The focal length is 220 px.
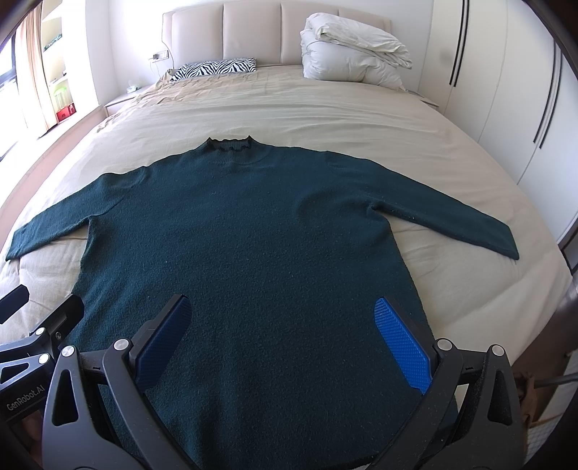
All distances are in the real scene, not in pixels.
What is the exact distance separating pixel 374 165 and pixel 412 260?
231mm

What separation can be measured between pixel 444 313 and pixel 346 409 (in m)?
0.187

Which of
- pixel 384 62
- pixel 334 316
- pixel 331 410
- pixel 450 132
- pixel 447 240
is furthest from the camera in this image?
pixel 384 62

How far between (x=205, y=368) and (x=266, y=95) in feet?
2.972

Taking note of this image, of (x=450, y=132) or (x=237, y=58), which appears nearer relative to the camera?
(x=450, y=132)

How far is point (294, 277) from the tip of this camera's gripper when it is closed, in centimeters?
12.8

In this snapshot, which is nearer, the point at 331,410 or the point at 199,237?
the point at 331,410

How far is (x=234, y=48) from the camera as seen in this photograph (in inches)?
51.47

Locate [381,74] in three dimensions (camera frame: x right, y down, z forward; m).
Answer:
(0.599, -0.988, 1.026)

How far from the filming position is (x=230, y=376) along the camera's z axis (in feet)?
0.597

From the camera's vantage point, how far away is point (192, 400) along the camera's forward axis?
0.160m

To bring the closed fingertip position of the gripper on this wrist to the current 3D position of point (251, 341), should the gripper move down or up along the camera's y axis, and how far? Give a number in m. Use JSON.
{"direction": "down", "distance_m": 0.071}

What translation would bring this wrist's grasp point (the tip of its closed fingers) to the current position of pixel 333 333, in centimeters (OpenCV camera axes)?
(5.1, 6.9, 9.0)

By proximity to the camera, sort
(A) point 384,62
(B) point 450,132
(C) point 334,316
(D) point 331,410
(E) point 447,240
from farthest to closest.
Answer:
(A) point 384,62 → (B) point 450,132 → (E) point 447,240 → (C) point 334,316 → (D) point 331,410

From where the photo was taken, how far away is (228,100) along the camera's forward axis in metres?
0.730

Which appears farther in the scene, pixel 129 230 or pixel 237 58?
pixel 237 58

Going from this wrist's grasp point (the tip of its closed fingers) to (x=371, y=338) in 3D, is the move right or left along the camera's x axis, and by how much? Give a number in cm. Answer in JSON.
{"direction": "right", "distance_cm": 9.4}

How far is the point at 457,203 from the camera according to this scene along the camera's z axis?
1.272ft

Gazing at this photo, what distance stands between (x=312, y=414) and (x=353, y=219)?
25.7 cm

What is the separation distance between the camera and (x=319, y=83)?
1.013m

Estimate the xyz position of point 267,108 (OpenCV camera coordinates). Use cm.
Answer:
(-5.5, -41.5, 65.5)

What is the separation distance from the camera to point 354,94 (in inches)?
34.38

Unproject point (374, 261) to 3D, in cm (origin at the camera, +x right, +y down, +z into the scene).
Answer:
(11.9, 3.6, 27.8)

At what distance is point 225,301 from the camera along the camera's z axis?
0.232 metres

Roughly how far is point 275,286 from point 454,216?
1.270 ft

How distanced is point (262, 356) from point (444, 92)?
8.508ft

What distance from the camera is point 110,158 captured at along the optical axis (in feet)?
1.473
